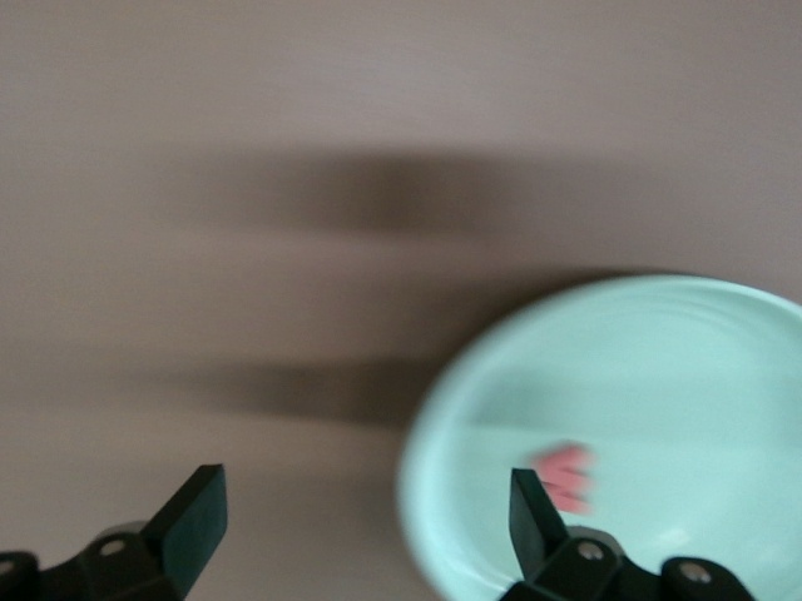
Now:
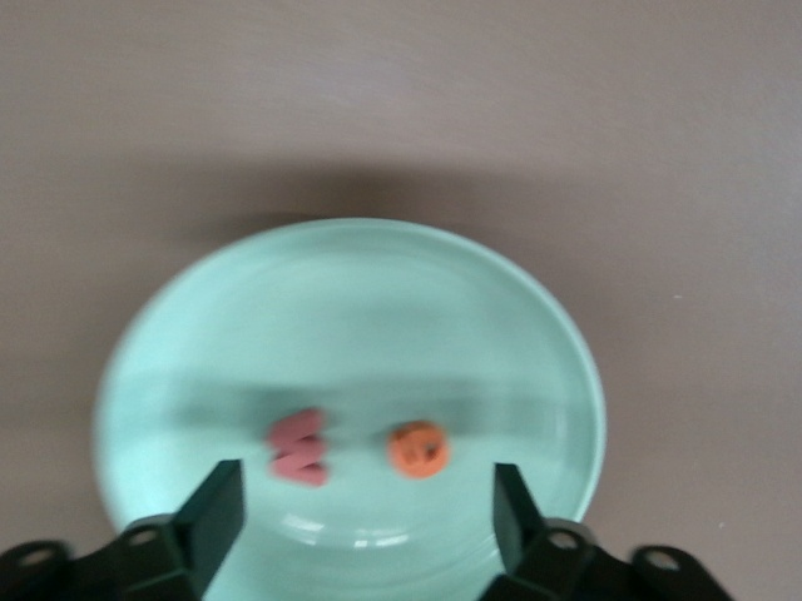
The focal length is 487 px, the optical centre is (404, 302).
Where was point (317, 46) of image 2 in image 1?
[628, 119]
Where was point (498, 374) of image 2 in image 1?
[771, 415]
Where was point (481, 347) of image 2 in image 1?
[758, 389]
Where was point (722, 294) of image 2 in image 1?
out of view
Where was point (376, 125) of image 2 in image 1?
[675, 187]
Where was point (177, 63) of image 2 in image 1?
[499, 140]
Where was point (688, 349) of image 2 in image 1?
out of view
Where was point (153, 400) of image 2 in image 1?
[458, 438]
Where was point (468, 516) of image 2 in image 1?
[724, 547]
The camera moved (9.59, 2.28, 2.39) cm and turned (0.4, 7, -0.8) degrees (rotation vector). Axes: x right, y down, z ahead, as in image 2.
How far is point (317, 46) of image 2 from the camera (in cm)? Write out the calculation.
In image 1: (628, 119)
Lens distortion: small
Corrected for the turn = (628, 119) rotated by (-0.4, -7, 0.8) degrees = (561, 134)
Shift in x = 561 - 317 = 244 px
Pixels from centre = 561 - 404 = 157 px
Depth = (focal length * move right - pixels from centre * move ahead) / shift = (487 * 9.59 - 157 * 2.39) / 244 = (4670.33 - 375.23) / 244 = 4295.1 / 244 = 17.6 cm
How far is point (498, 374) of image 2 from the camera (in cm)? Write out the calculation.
In image 1: (771, 415)
Lens distortion: small
Corrected for the turn = (771, 415) rotated by (-0.4, -7, 0.8) degrees = (684, 414)
Shift in x = 684 - 498 = 186 px
Pixels from centre = 684 - 404 = 280 px
Depth = (focal length * move right - pixels from centre * move ahead) / shift = (487 * 9.59 - 280 * 2.39) / 186 = (4670.33 - 669.2) / 186 = 4001.13 / 186 = 21.5 cm
